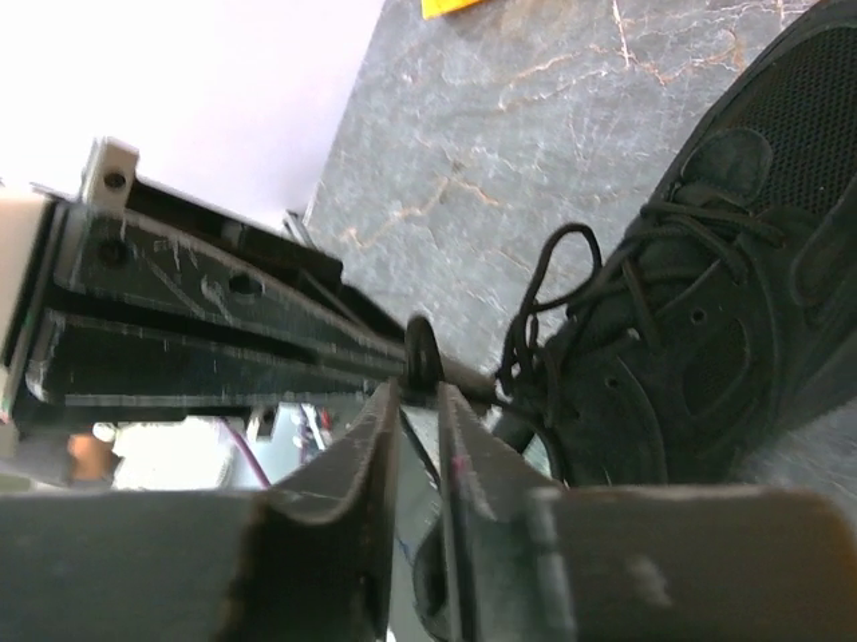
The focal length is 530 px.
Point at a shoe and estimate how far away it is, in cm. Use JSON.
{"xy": [710, 340], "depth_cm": 15.0}
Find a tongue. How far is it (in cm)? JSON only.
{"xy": [725, 174], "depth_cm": 16.6}
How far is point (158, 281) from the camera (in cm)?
13.8
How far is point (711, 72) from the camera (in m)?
0.254
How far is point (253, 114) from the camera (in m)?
0.657
